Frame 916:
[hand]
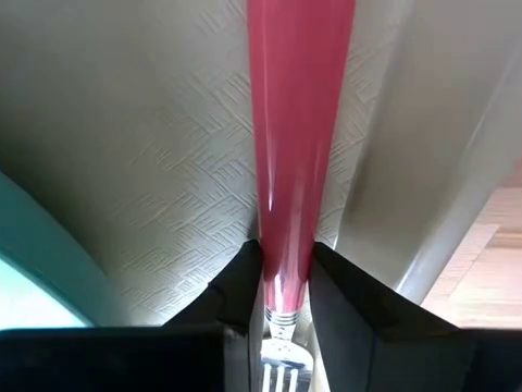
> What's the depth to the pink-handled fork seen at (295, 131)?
8.1 cm.
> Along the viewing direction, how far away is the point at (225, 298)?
Somewhere near 6.9 cm.
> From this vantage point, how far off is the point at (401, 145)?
Maybe 9.3 cm.
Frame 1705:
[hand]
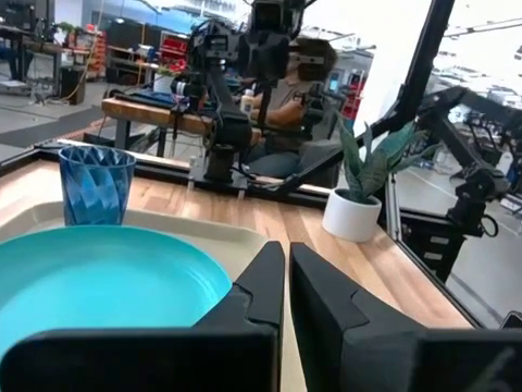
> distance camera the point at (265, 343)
Its depth is about 3.6 cm.
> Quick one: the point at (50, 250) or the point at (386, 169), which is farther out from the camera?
The point at (386, 169) is further.
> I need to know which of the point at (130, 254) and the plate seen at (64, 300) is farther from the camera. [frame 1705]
The point at (130, 254).
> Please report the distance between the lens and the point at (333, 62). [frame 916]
Roughly 7.4 cm.
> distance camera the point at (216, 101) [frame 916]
About 8.3 cm from the camera.
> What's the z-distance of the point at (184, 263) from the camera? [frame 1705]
It's 44.7 cm away.
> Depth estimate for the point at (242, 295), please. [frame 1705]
7.1 cm, roughly.
